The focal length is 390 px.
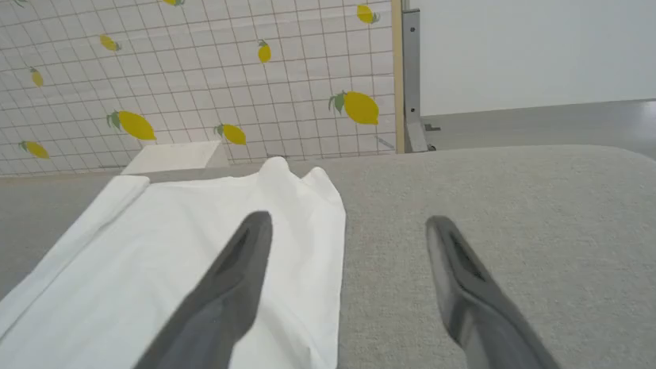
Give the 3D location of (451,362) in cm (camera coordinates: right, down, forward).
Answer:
(7.9, 11.3, 24.4)

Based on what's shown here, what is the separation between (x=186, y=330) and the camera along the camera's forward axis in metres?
0.070

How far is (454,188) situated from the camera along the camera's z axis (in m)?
0.393

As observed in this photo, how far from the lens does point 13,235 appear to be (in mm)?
431

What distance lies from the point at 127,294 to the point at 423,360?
0.796 ft

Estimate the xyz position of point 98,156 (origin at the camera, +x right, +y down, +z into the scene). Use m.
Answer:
(-0.663, -0.079, 1.129)

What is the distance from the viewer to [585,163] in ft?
1.357

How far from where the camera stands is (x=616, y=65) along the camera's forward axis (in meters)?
0.988

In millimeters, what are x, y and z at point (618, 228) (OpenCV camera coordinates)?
(246, 38, 321)

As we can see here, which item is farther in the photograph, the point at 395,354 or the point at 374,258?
the point at 374,258

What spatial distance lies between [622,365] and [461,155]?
0.268 m

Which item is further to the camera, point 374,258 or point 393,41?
point 393,41

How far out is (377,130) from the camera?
38.68 inches

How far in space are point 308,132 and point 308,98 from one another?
9.2 centimetres

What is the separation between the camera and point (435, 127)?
45.57 inches

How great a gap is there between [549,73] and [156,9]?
980 millimetres

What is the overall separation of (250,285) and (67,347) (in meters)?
0.289

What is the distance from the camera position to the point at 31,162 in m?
1.170

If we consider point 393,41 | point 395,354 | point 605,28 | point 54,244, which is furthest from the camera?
point 605,28

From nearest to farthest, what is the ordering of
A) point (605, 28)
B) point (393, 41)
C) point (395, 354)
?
1. point (395, 354)
2. point (393, 41)
3. point (605, 28)

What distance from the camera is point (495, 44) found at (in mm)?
989

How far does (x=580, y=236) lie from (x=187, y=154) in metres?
0.911

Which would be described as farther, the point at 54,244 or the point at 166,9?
the point at 166,9
